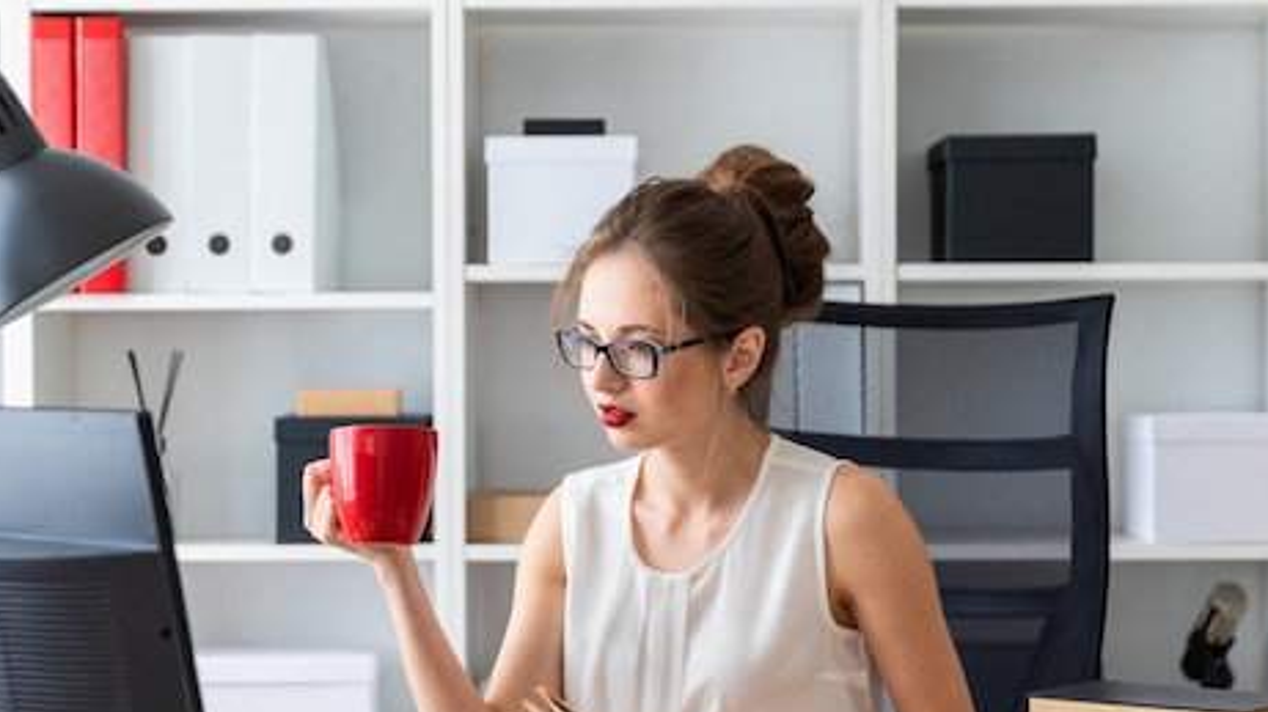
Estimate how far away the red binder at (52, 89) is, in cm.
310.2
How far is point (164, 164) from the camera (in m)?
3.123
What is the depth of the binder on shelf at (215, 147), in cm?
311.5
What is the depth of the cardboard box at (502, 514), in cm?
314.6
